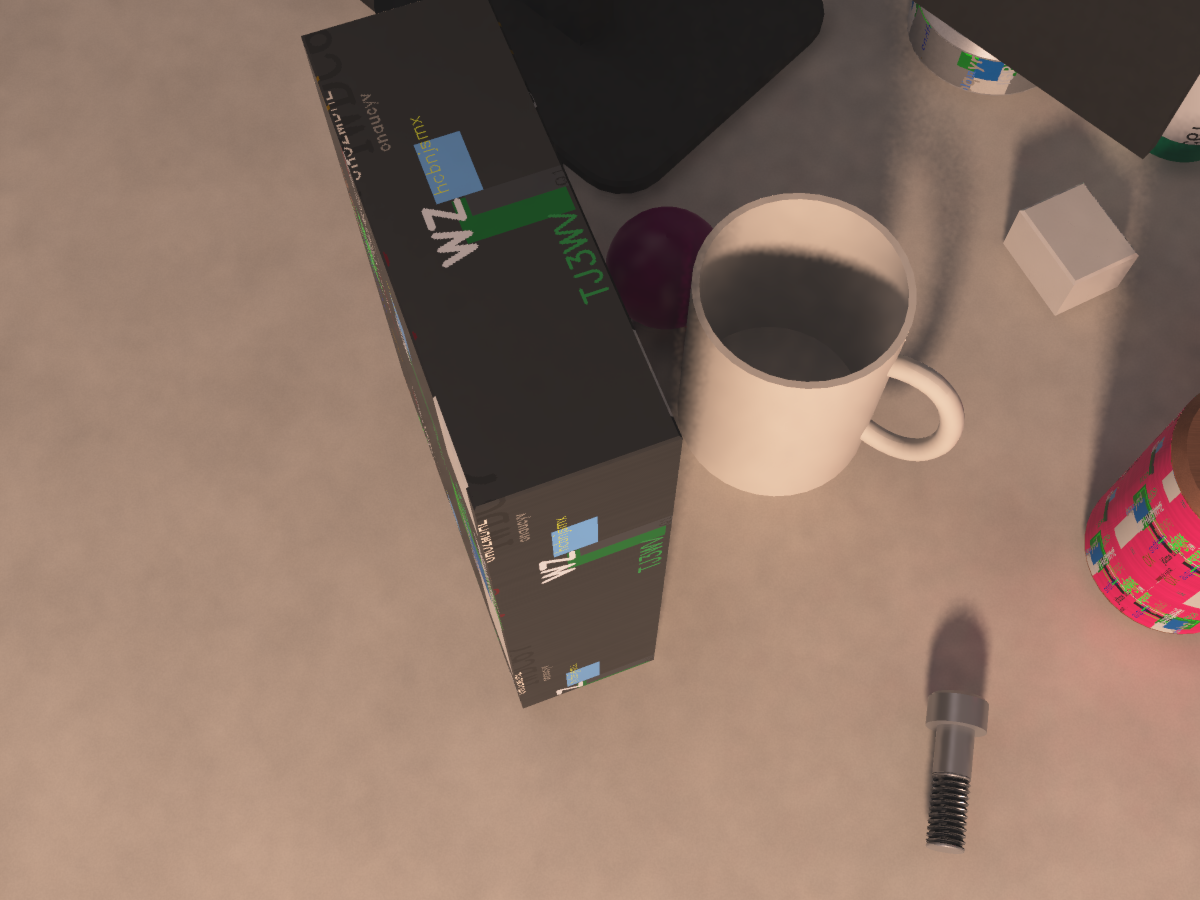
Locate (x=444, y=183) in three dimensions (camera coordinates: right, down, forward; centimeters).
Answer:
(-4.6, -7.9, 40.4)

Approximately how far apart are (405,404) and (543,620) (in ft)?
0.640

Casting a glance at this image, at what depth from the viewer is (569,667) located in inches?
21.59

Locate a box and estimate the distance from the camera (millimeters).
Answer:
(507, 337), 383 millimeters

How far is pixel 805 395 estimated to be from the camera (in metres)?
0.523

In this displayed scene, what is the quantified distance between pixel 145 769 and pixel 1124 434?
1.510 ft

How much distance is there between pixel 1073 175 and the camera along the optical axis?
0.689 metres

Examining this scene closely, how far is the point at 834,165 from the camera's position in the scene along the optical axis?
692mm

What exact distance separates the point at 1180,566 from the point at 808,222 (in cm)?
20.1

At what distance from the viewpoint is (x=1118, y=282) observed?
65.7cm

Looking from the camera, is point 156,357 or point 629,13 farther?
point 629,13

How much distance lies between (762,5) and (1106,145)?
0.191 meters

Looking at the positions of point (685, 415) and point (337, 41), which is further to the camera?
point (685, 415)

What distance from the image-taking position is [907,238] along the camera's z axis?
675mm

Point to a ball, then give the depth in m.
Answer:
[657,264], 0.607 m

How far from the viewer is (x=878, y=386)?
546 mm

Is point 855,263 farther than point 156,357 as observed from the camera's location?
No

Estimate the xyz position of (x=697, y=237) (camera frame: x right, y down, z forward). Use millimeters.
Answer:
(44, -95, 612)

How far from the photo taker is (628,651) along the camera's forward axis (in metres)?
0.560
